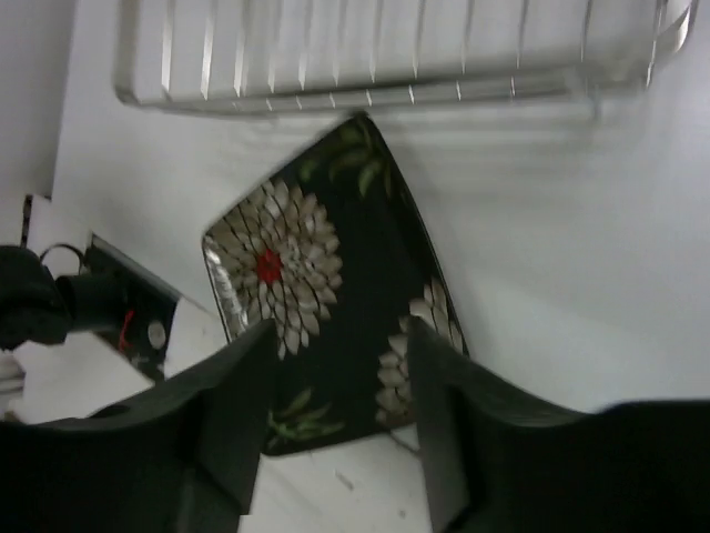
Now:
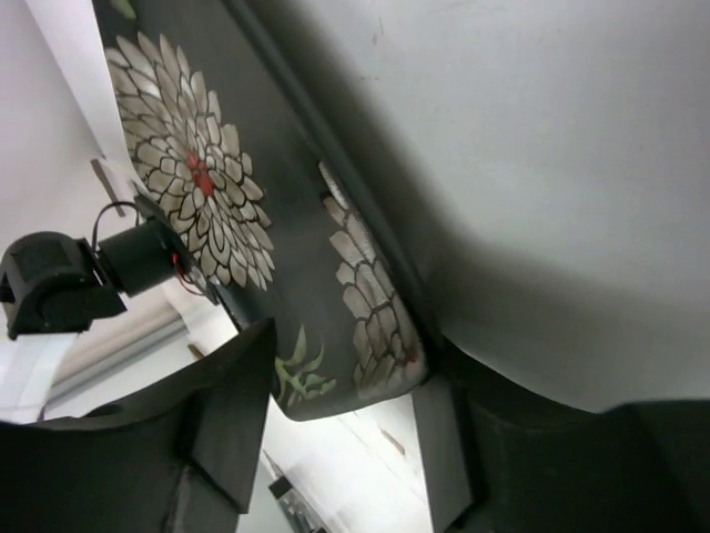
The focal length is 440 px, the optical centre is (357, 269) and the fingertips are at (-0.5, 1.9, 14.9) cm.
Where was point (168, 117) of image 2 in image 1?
[269, 227]
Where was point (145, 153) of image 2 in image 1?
[224, 237]
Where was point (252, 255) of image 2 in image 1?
[283, 331]
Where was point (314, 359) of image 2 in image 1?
[314, 411]
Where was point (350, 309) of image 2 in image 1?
[381, 381]
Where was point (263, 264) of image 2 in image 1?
[294, 340]
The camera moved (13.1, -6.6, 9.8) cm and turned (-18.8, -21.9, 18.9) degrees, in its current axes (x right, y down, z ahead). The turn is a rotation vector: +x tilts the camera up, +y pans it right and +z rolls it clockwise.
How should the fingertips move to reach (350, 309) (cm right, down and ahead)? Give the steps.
Same point in image 1: (381, 381)
Lens distortion: small
Without the rotation = (381, 381) rotated by (18.8, 21.9, -18.9) degrees = (572, 194)
Shift in x = 572 - 350 = 222 px
Pixels from centre = 572 - 357 = 215 px
Depth = (focal length * move right - pixels from centre * move ahead) / shift = (440 * 13.1 - 215 * 9.8) / 222 = (5764 - 2107) / 222 = 3657 / 222 = 16.5 cm
Right of the camera = (x - centre x) * depth / focal length = (350 - 357) * 16.5 / 440 = -0.3 cm
Down from the camera = (y - centre y) * depth / focal length = (309 - 269) * 16.5 / 440 = 1.5 cm
From the fingertips = (right, down, depth) - fingertips = (-0.3, 1.5, 16.5) - (-0.5, 1.9, 14.9) = (0.2, -0.4, 1.6) cm
Between the fingers? maybe
